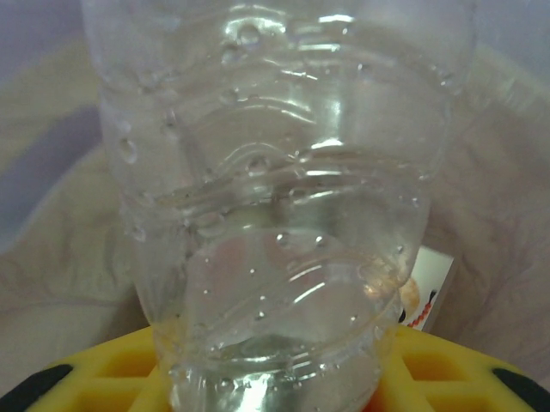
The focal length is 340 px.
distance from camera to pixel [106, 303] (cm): 23.9
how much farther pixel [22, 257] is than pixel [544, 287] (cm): 4.3
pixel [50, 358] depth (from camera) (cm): 19.0
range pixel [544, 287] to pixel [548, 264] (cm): 1.2
